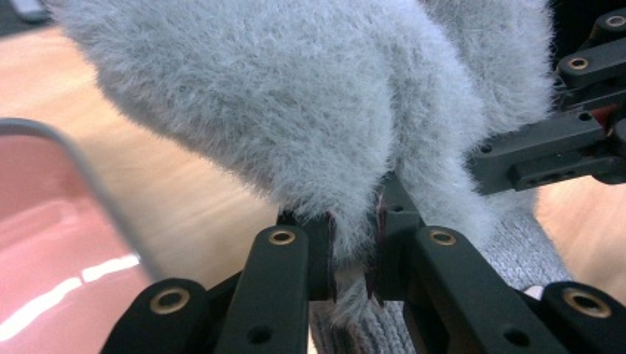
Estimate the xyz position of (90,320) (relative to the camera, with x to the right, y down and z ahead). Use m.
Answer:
(-0.159, 0.102, 0.226)

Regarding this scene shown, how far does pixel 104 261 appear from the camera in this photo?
0.24m

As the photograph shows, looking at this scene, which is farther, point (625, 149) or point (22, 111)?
point (22, 111)

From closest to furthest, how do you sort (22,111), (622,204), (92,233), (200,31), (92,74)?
(200,31), (92,233), (22,111), (92,74), (622,204)

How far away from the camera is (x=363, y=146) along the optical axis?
9.0 centimetres

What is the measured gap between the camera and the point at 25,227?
0.798 feet

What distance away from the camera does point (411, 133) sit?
9.5cm

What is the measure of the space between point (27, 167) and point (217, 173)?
135mm

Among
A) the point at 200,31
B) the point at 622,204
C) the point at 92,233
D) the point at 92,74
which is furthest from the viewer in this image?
the point at 622,204

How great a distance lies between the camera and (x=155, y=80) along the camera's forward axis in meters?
0.09

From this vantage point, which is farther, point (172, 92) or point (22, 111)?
point (22, 111)

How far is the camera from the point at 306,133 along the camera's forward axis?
8.6 centimetres

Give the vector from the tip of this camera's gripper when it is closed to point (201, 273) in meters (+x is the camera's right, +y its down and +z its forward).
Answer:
(-0.099, 0.070, 0.142)

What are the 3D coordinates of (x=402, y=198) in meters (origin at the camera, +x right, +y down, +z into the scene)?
(0.024, 0.006, 0.086)

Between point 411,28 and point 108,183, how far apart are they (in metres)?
0.28

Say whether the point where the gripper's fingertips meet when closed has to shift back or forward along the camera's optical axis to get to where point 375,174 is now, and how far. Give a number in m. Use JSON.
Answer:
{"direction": "back", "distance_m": 0.021}

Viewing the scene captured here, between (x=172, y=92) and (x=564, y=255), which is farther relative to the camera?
(x=564, y=255)

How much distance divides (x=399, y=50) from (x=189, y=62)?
5.9cm

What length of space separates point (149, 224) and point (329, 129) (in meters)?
0.23

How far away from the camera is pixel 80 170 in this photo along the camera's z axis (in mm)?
224

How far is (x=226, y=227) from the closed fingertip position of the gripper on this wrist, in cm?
18.7

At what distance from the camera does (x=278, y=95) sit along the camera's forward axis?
0.08m

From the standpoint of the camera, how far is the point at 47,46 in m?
0.33

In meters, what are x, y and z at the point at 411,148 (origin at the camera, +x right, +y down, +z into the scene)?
(0.029, -0.009, 0.096)

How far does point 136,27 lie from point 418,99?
79 millimetres

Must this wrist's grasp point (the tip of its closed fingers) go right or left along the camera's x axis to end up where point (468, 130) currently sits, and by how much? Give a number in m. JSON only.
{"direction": "right", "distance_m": 0.037}
